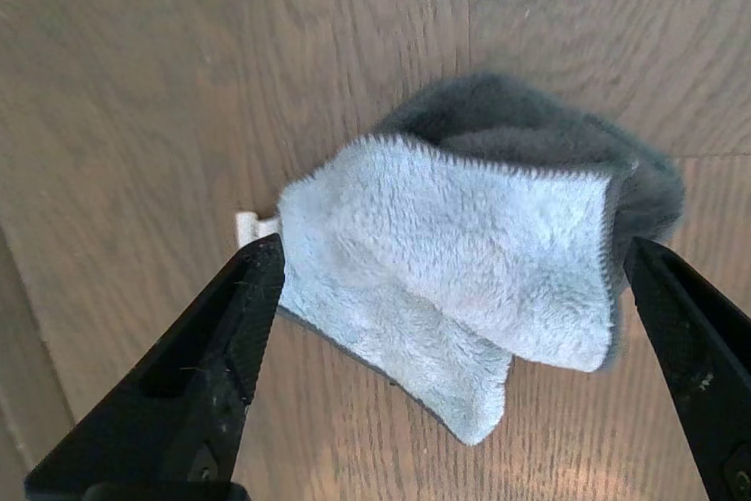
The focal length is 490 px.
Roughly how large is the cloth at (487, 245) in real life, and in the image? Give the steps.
Real size ≈ 16.3 cm
Edges: (340, 346), (640, 141)
Apparent size = √((640 - 340)² + (346 - 141)²) = 363 px
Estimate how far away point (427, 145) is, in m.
0.155
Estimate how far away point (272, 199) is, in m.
0.222
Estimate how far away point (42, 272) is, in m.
0.249
